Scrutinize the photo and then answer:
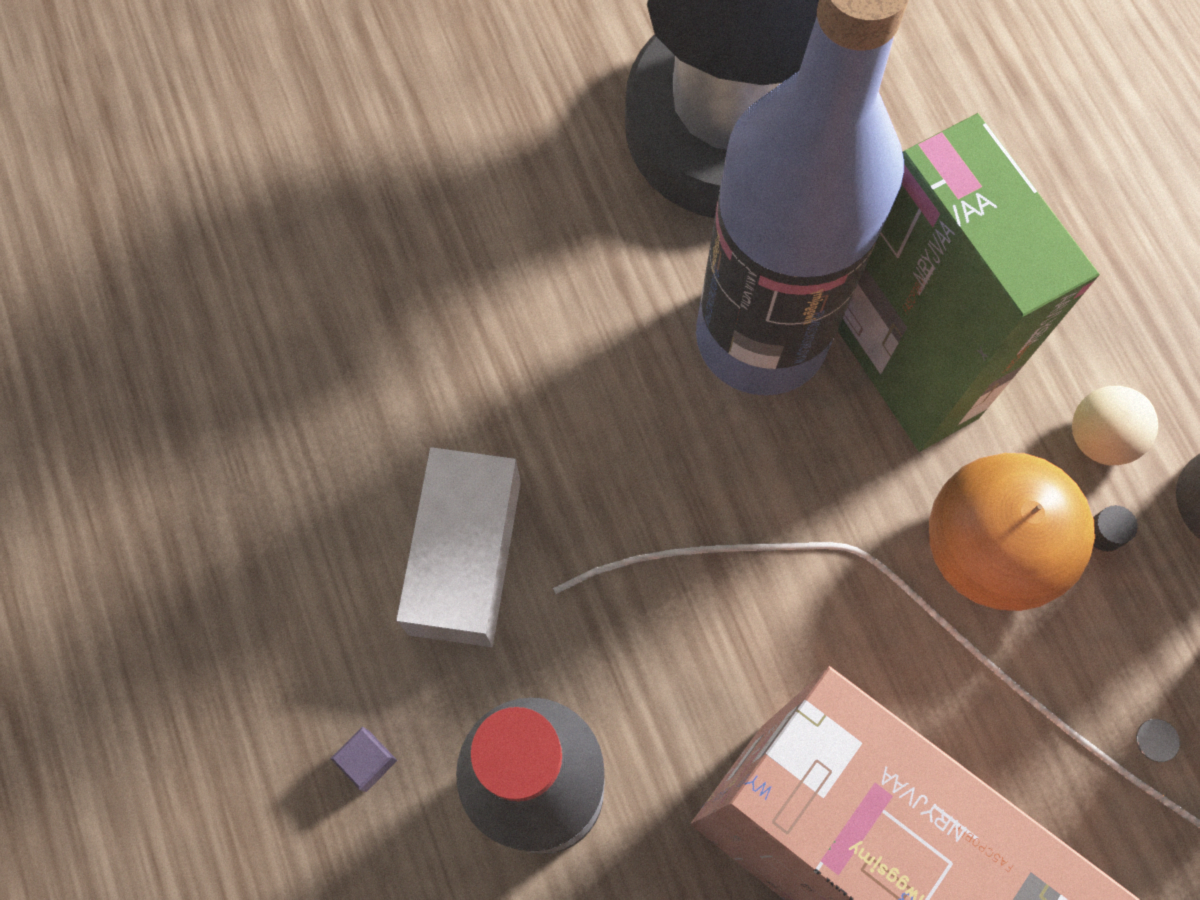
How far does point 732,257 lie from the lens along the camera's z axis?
589mm

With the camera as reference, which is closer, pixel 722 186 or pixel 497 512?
pixel 722 186

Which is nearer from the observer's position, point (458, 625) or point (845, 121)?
point (845, 121)

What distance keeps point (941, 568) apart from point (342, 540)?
315 millimetres

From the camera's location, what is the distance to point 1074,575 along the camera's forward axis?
0.63 metres

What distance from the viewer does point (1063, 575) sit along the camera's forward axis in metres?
0.62

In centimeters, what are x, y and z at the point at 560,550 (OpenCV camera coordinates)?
(-2.1, 5.4, 68.6)

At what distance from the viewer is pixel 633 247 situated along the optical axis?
2.435ft

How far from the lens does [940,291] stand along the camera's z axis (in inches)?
23.07

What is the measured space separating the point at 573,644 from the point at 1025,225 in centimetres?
30.5

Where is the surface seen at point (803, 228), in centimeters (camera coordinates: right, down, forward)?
(8.5, -9.3, 53.3)

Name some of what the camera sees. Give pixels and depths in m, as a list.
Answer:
- ball [1115, 425]: 0.665 m

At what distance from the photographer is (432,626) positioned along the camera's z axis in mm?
633

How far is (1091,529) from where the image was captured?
2.063ft

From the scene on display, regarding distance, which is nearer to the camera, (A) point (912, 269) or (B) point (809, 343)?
(A) point (912, 269)

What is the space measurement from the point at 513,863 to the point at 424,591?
143mm

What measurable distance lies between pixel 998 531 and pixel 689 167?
0.27 metres

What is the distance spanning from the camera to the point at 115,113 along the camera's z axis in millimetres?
771
